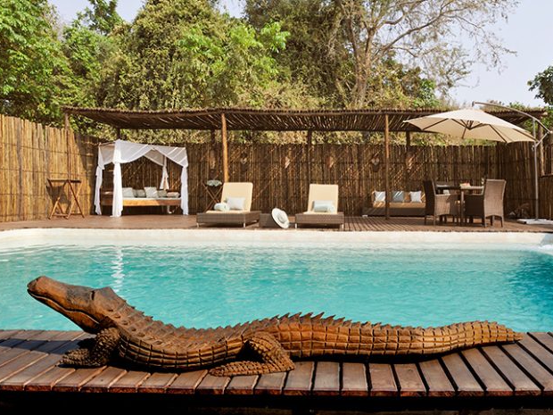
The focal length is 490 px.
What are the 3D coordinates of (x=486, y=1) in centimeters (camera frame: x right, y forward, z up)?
(859, 1986, 843)

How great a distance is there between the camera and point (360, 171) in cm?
1367

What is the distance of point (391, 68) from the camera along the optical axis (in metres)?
20.6

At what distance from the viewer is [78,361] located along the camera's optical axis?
228cm

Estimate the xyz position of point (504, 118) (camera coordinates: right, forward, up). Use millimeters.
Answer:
(5297, 11278, 2073)

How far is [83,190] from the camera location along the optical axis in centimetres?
1298

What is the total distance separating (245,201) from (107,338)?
835 centimetres

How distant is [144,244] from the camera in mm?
8234

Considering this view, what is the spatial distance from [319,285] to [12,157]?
7945 millimetres

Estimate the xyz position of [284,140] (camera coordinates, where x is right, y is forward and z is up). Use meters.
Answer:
(0.29, 16.58, 2.26)

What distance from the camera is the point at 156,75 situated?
18.0 metres

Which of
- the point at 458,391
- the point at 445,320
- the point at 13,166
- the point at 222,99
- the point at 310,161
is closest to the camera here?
the point at 458,391

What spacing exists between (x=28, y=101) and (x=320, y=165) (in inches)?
423

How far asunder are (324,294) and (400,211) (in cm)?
838

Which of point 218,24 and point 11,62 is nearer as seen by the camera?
point 11,62

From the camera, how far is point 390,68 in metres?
20.6

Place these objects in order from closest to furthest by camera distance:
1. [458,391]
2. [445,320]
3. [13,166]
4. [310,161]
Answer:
[458,391] → [445,320] → [13,166] → [310,161]

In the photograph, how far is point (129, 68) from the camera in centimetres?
1797

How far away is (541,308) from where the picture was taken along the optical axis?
4568mm

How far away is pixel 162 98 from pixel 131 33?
11.3ft

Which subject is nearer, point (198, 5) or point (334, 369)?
point (334, 369)

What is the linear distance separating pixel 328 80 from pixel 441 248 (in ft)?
46.6
